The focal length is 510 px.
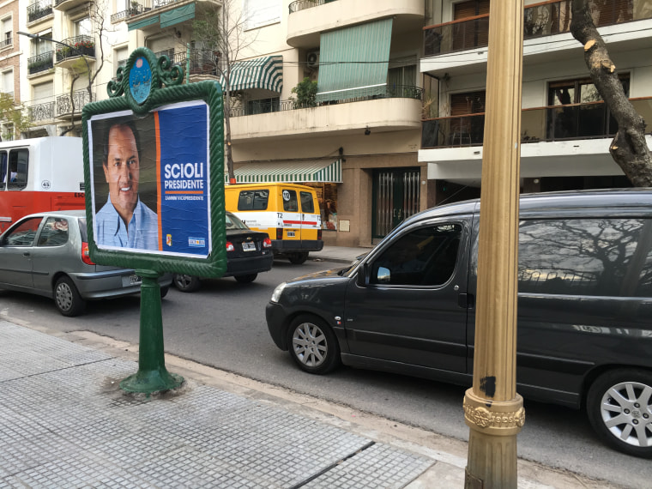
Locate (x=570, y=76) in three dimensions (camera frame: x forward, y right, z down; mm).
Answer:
(15523, 7496, -5151)

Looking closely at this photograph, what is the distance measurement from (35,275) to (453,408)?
6.90 metres

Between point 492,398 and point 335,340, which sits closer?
point 492,398

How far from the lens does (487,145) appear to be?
88.0 inches

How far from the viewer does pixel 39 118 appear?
108 feet

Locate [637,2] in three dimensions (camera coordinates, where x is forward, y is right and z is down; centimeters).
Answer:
(1364, 842, -654)

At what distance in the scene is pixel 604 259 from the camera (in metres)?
3.73

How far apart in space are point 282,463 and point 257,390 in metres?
1.44

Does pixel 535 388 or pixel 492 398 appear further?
pixel 535 388

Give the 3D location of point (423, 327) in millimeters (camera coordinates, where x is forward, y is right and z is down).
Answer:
(4469, 861, 732)

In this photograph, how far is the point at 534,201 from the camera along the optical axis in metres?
4.12

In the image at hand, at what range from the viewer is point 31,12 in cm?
3406

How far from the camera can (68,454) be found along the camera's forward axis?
3.36 metres

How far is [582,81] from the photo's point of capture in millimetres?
15477

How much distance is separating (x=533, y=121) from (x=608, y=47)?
8.85 feet

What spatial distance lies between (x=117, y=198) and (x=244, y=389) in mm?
2166

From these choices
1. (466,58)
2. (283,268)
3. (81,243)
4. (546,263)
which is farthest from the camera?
(466,58)

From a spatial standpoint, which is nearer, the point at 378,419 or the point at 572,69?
the point at 378,419

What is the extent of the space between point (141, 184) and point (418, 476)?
331cm

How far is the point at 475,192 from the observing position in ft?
64.2

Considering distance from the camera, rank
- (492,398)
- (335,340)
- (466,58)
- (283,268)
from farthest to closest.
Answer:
1. (466,58)
2. (283,268)
3. (335,340)
4. (492,398)

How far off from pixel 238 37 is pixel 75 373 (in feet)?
67.6

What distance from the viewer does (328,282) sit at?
16.8 ft
